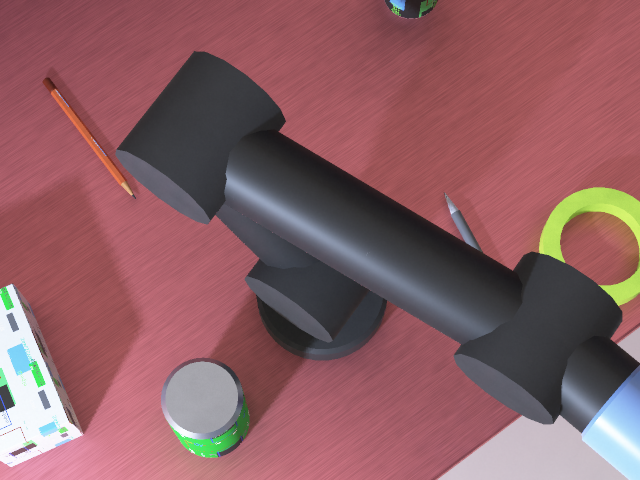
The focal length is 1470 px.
Tell me the distance between the camera and the pencil at column 87, row 135. Round it. -> Roughly 1.4 m.
Can you tell how far the can at column 206, row 407 is from the camera? Round it. -> Roughly 1.2 m.
Say how much deeper the spot at column 383, row 168 sits than the spot at column 290, row 256. Round it. -> Roughly 0.2 m.
Let me know the depth of the spot at column 516, row 257. Round it. -> Roughly 1.3 m.
Which is farther from the spot the photo was taken from, the spot at column 495, row 278 or the spot at column 560, row 423? -> The spot at column 560, row 423.
